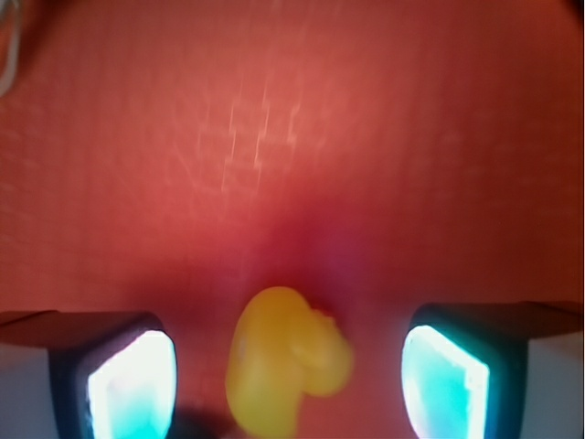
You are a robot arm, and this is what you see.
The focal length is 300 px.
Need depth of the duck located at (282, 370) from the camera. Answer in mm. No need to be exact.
~74 millimetres.
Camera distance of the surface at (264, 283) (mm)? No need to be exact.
~94 millimetres.
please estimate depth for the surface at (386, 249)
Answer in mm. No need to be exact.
~92 millimetres.
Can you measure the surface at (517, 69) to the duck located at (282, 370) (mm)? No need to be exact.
~109 millimetres.
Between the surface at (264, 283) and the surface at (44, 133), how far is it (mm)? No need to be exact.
~85 millimetres.
